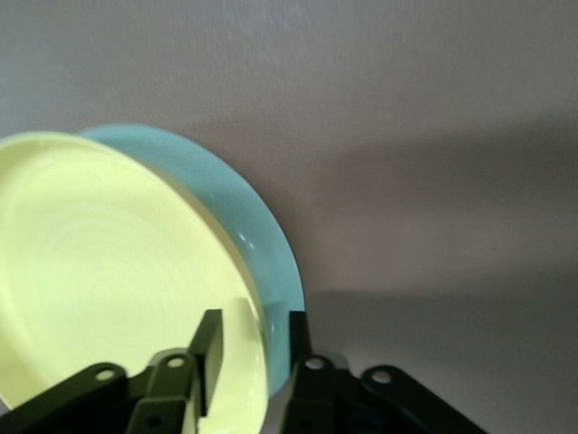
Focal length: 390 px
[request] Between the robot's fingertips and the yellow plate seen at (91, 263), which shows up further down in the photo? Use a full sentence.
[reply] The robot's fingertips are further down in the photo.
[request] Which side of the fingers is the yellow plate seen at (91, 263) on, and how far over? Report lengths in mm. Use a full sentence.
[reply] To be in line with the yellow plate seen at (91, 263), the fingertips should slide 90 millimeters to the left.
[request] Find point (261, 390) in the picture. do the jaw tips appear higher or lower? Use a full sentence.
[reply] The jaw tips are higher in the picture.
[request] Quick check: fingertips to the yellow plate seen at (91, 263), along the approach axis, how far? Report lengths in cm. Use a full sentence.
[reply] The forward offset of the yellow plate seen at (91, 263) from the gripper's fingertips along the gripper's axis is 4.5 centimeters.
